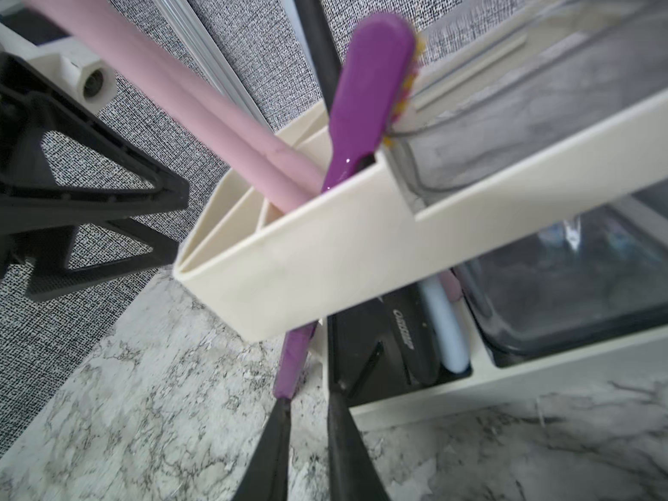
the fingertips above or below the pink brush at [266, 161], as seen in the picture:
Below.
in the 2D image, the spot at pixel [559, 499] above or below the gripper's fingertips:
Below.
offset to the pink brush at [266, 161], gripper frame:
0.012 meters left, 0.073 meters up, 0.019 meters forward.
